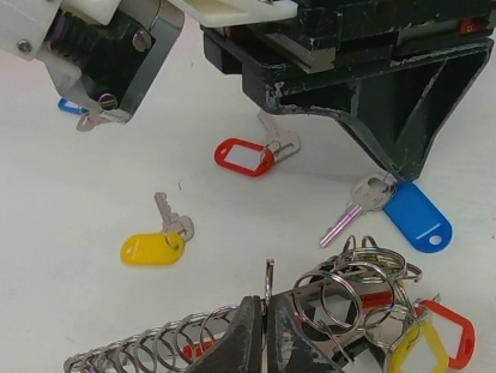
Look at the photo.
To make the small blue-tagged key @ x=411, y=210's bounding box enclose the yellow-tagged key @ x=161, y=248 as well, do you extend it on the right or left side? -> Left
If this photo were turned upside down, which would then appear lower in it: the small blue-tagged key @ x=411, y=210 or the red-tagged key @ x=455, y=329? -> The small blue-tagged key
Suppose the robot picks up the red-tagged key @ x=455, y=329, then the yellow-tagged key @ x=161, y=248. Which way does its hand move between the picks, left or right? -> Left
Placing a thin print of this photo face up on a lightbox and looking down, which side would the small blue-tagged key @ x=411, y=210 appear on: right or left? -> Right
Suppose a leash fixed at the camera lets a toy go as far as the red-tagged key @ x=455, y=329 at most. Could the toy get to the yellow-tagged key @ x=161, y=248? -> No
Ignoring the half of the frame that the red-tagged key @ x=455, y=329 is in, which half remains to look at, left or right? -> Left
